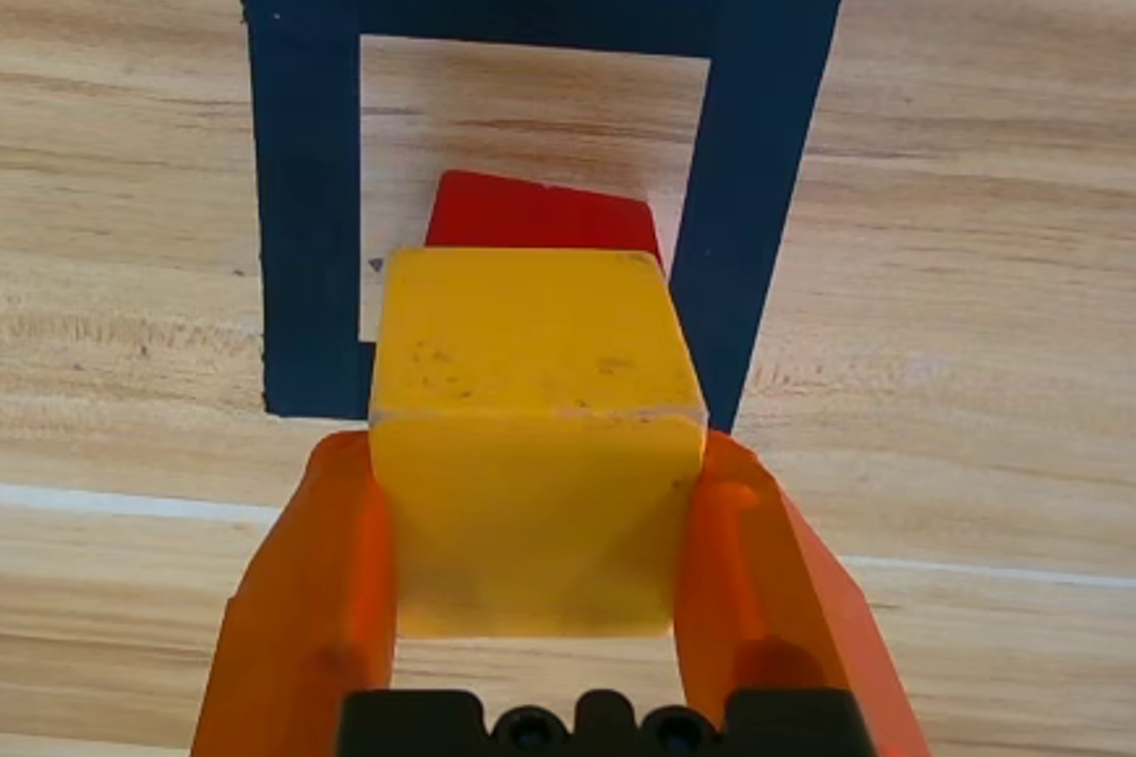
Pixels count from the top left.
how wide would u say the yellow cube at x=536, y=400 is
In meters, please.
0.041 m
